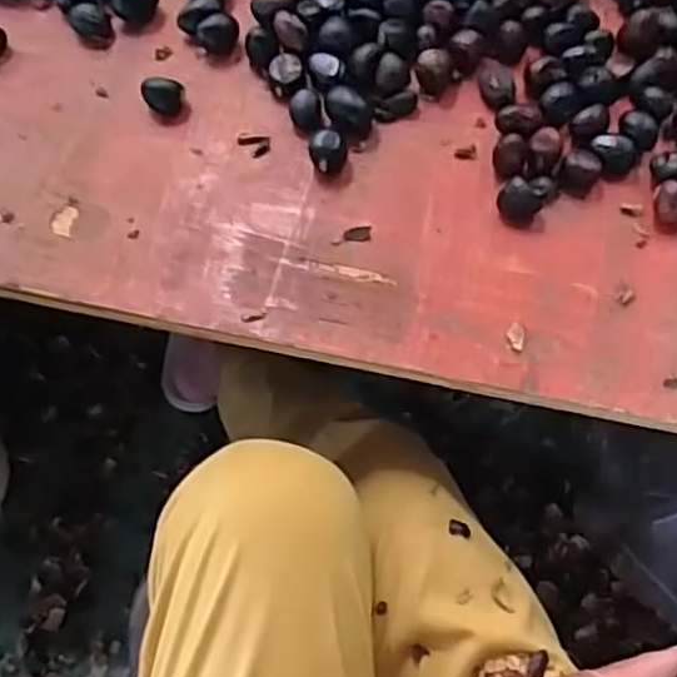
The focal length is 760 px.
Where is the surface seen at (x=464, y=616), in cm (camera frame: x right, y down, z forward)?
(6.7, 14.8, 38.7)

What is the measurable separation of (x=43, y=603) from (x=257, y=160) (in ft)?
1.719

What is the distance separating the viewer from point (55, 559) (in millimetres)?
765

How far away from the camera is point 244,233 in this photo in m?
0.438

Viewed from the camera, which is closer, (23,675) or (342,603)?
(342,603)

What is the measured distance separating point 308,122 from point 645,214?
201 mm

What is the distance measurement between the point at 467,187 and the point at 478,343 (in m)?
0.101

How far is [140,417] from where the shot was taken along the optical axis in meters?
0.839

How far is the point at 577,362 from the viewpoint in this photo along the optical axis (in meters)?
0.385

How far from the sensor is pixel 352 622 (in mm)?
350

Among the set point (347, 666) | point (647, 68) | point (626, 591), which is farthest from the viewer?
point (626, 591)

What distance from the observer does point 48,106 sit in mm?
493

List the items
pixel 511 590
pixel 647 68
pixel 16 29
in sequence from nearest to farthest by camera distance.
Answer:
1. pixel 511 590
2. pixel 647 68
3. pixel 16 29

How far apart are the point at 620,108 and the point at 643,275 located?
0.114 m

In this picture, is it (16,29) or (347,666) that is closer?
(347,666)

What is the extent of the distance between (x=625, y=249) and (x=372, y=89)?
6.85 inches

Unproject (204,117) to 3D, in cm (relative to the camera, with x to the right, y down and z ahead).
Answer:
(-8.1, -13.2, 48.1)

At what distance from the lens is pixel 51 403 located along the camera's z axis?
2.761ft

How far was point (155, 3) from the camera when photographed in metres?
0.522

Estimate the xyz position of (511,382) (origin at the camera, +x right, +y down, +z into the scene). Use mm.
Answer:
(88, 23, 382)

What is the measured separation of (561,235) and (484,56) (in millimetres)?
131

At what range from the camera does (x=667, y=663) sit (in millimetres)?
298

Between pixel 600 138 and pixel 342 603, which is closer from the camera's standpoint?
pixel 342 603
